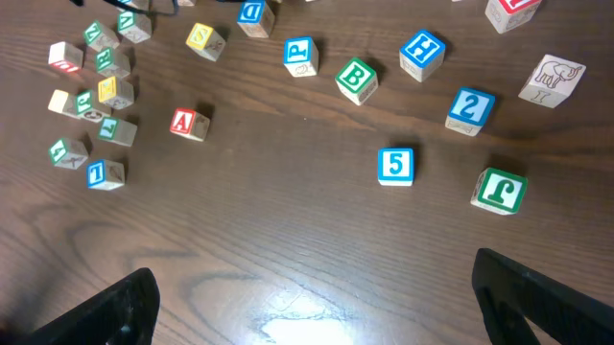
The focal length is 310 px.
- If the blue-lettered block at x=395, y=161 drifted to the left in the image, would it gain clearance from the elephant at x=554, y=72?
- Yes
- If you number the objects in this photo along a horizontal line so that the elephant gets a larger number than the blue-lettered block at x=395, y=161, do you start counting from the left or right?
- Left
- Taking the top-left corner as the origin, which would have the maximum y pixel coordinate, the blue-lettered block at x=395, y=161 or the elephant?
- The blue-lettered block
